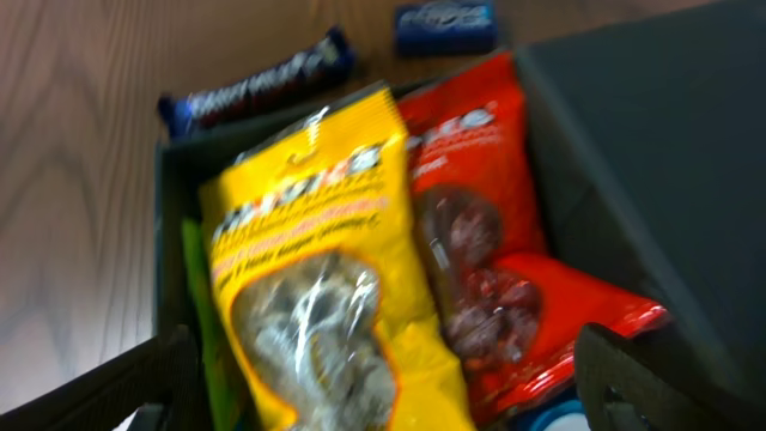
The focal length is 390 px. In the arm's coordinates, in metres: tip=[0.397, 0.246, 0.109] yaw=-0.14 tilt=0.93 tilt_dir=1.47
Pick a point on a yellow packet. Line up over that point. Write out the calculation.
Yellow packet: pixel (350, 365)
Spot straight below the gripper: (386, 376)
Gap right in the picture ≈ -0.013 m
Gap up in the picture ≈ 0.003 m
Picture right, in the arm's axes = (cos(yaw), sin(yaw)) = (cos(-0.14), sin(-0.14)) = (0.990, -0.140)
Picture up, in the arm's axes = (-sin(yaw), cos(yaw)) = (0.140, 0.990)
Move = gap right · picture right + gap up · picture up = -0.013 · (0.990, -0.140) + 0.003 · (0.140, 0.990) = (-0.012, 0.005) m
Target = tip + move = (0.397, 0.246) + (-0.012, 0.005) = (0.385, 0.251) m
Distance to move = √((-0.012)² + 0.005²) = 0.013 m
Lined up to begin with (within 0.02 m)? 0.013 < 0.02, so yes
